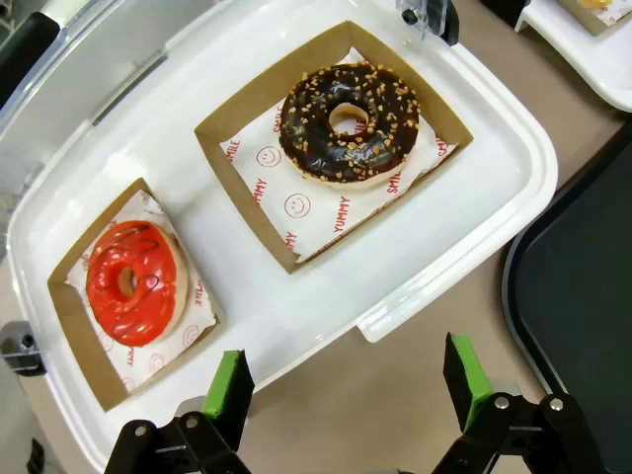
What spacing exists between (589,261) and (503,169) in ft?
0.31

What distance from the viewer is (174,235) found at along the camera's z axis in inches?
9.69

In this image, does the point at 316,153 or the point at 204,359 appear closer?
the point at 316,153

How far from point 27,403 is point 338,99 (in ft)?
1.51

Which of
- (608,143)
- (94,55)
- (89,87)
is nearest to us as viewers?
(608,143)

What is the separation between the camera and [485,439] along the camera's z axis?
71 millimetres

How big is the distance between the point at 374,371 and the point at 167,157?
0.777ft

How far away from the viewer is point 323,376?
9.23 inches

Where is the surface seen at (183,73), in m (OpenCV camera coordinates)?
(-0.124, -0.158, 0.293)

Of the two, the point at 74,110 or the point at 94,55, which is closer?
the point at 94,55

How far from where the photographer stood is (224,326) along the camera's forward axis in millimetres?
248

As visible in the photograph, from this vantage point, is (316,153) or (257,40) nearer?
(316,153)

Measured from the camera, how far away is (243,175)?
25.8 cm

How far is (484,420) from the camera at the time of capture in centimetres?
7.9

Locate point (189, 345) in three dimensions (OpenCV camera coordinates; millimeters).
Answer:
(-94, 76, 246)

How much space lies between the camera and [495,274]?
0.722 ft

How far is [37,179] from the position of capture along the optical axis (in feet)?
0.97

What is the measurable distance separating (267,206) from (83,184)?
206 mm

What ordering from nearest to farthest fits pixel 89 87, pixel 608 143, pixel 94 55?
pixel 608 143 → pixel 94 55 → pixel 89 87

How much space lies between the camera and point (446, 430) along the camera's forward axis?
212mm

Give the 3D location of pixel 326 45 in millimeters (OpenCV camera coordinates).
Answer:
(8, -146, 239)

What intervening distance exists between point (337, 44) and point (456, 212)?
152mm

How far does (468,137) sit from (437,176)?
0.04 metres
